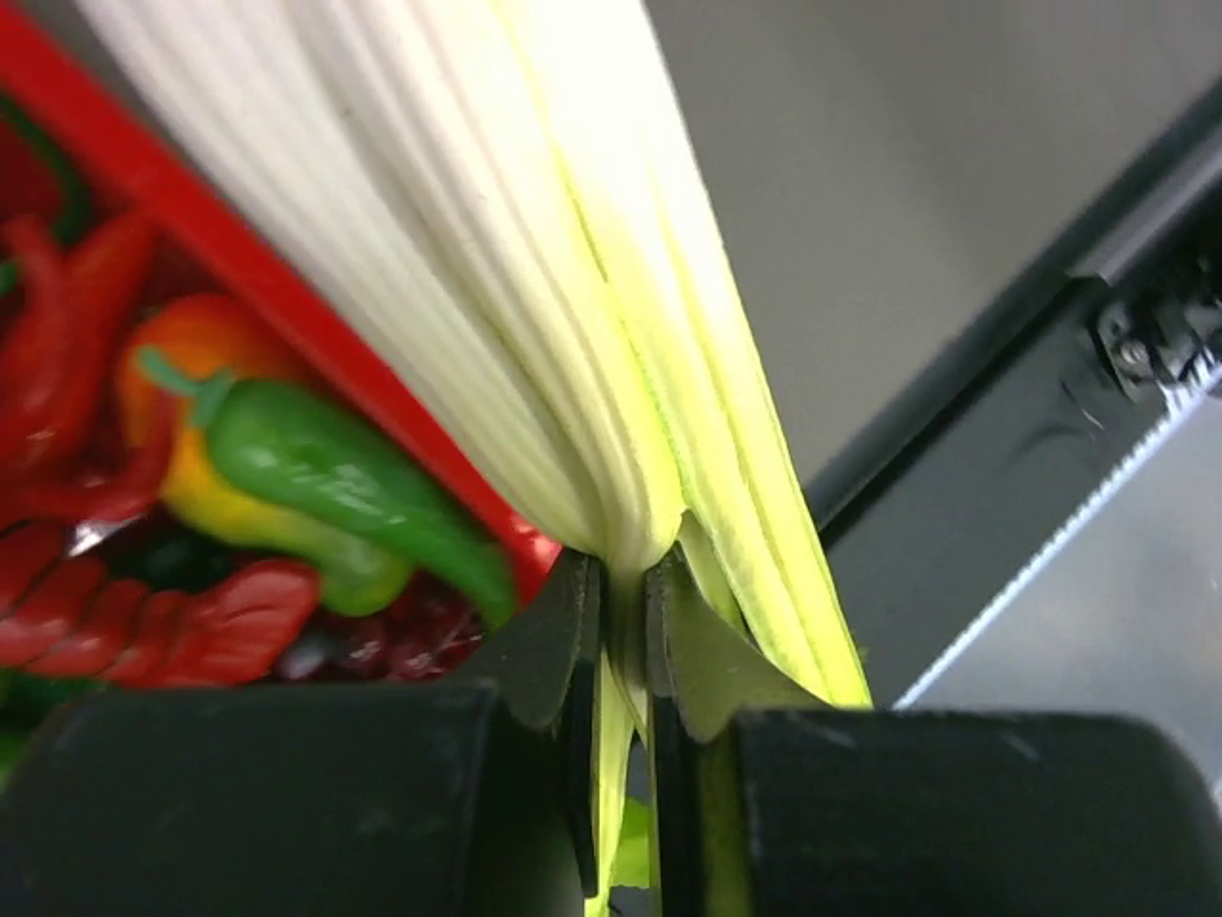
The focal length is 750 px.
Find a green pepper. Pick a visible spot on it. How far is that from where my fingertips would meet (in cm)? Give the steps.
Where the fingertips would meet: at (625, 556), depth: about 14.9 cm
Green pepper: at (281, 444), depth: about 19.5 cm
Ahead = object depth - fingertip depth = 19.5 - 14.9 = 4.6 cm
Right of the fingertips: about -9.0 cm
Down from the fingertips: about -2.3 cm
Straight-line distance = sqrt(ahead^2 + right^2 + down^2) = sqrt(4.6^2 + (-9.0)^2 + (-2.3)^2) = 10.4 cm
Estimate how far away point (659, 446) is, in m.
0.116
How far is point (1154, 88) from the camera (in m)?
0.390
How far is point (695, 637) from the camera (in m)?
0.094
